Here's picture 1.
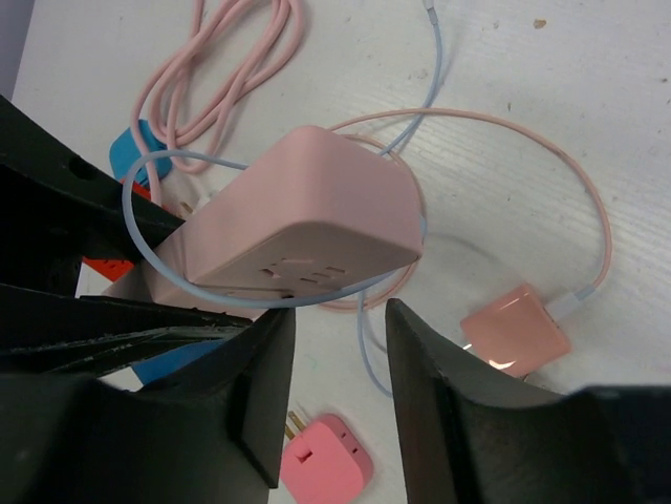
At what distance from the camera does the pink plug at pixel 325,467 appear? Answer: 0.286 meters
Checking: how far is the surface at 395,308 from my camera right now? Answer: 0.131 meters
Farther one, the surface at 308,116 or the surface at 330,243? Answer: the surface at 308,116
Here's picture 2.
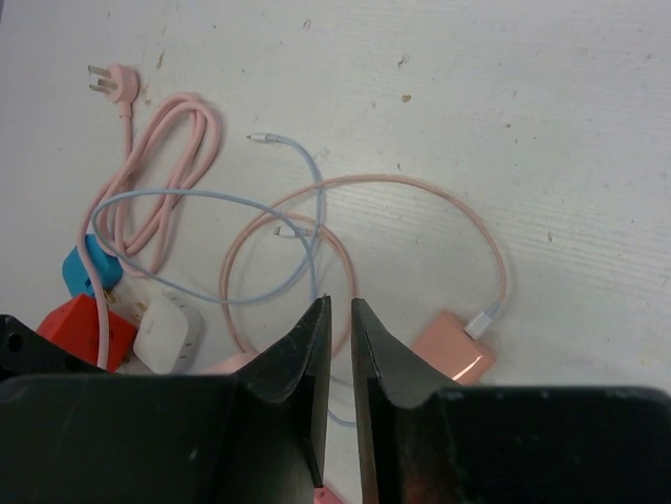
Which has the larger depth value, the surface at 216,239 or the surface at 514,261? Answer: the surface at 216,239
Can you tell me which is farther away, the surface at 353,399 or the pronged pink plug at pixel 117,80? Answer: the pronged pink plug at pixel 117,80
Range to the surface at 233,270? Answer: 0.345 meters
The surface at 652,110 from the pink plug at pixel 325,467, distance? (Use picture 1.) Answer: 0.290 meters
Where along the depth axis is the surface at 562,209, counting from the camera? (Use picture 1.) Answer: 0.228 meters
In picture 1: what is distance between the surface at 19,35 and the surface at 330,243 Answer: 0.632 meters
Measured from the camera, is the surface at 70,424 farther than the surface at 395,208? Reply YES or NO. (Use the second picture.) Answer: NO
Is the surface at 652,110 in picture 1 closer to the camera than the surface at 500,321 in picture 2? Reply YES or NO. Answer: YES
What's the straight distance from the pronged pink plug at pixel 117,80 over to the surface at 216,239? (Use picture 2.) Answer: 0.201 meters
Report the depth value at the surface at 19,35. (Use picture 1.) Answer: 0.506 meters
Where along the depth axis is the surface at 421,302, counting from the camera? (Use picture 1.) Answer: 0.268 meters
